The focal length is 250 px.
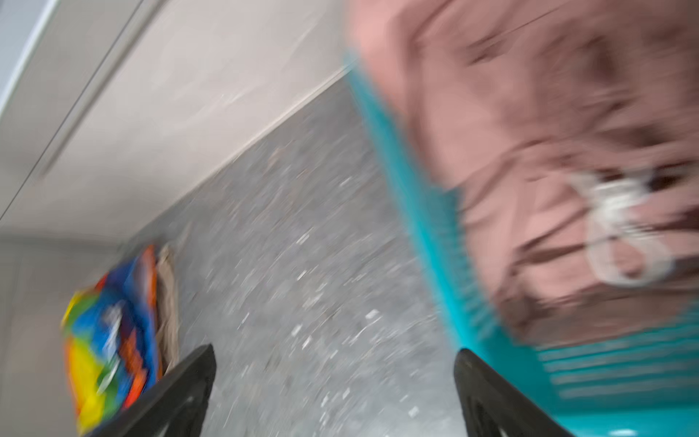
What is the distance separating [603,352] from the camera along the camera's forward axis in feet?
0.587

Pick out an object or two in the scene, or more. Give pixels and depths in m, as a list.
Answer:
- dusty pink shorts [530, 152]: 0.205 m
- teal basket [435, 233]: 0.193 m
- beige shorts [168, 299]: 0.538 m

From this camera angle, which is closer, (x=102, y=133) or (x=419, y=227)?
(x=419, y=227)

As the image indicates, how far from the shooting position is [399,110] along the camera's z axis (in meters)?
0.223

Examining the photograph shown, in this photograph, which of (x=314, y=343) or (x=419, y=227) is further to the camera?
(x=314, y=343)

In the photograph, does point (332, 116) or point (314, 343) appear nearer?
point (314, 343)

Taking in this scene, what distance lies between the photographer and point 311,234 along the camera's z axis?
382 millimetres

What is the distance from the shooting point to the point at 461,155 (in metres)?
0.219

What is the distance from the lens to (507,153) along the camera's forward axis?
21.1cm

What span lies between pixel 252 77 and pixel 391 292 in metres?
0.343

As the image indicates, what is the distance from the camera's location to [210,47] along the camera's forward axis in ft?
1.025

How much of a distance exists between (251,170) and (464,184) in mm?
376

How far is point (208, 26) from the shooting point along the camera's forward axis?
0.293 meters

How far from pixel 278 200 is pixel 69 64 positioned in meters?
0.291

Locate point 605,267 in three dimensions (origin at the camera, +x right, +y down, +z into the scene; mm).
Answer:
(202, 34, 184)

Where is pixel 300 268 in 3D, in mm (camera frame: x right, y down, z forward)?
(-57, 73, 382)

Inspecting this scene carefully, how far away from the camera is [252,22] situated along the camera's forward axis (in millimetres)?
297

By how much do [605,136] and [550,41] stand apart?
86 mm
